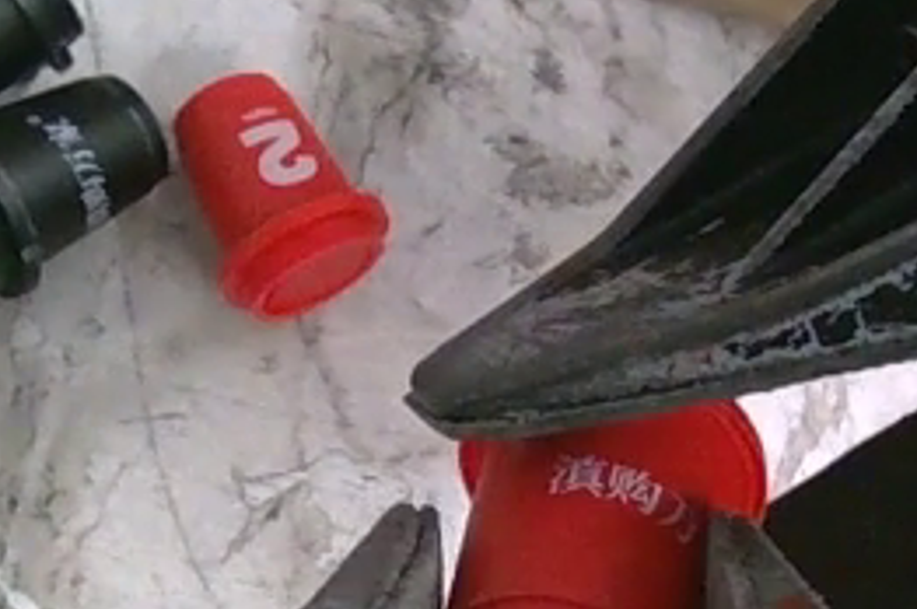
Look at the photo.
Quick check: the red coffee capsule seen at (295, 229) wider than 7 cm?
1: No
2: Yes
1

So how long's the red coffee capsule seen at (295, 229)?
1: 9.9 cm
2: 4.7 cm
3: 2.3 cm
2

